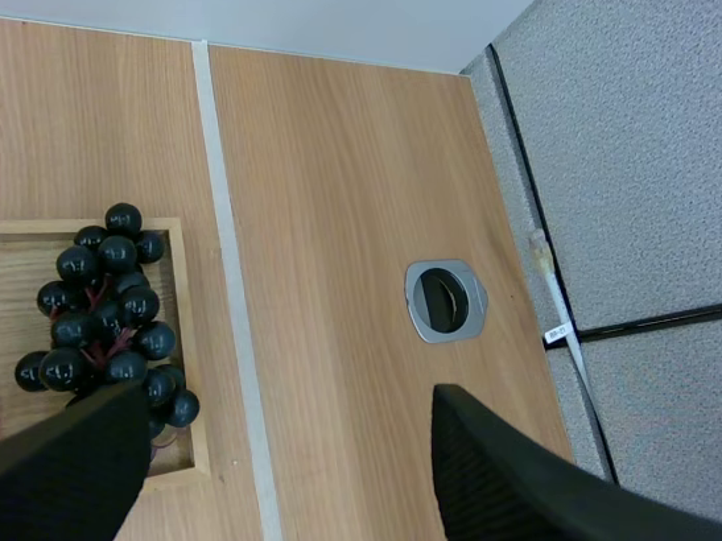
Question: What's the depth of the spot at (673, 95) in this frame, in cm? Tell me briefly.
Answer: It's roughly 35 cm from the lens.

Question: Distance of the spot at (416, 306) from the lens, in cm? Tell me briefly.
Answer: It's about 41 cm away.

Question: Compare the depth of the spot at (317, 188) and the spot at (145, 239); which is closer to the camera? Tell me briefly.
Answer: The spot at (145, 239).

Question: Need the closer of the spot at (475, 271) and the spot at (322, 517) to the camera. Tell me briefly.
Answer: That's the spot at (322, 517).

